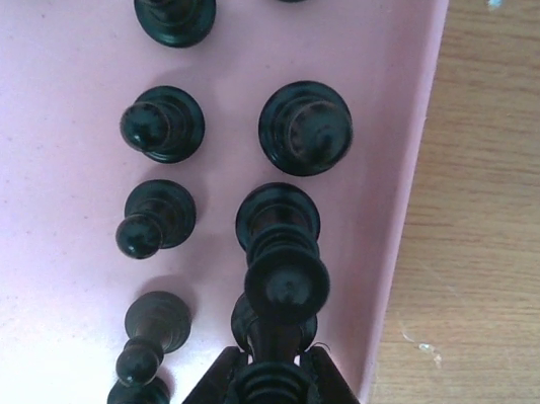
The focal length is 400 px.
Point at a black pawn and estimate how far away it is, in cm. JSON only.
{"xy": [157, 223], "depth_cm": 7.6}
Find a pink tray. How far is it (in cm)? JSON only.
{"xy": [50, 62], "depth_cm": 8.3}
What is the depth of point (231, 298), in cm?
9.8
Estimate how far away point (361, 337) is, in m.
0.104
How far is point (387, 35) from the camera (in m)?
0.082
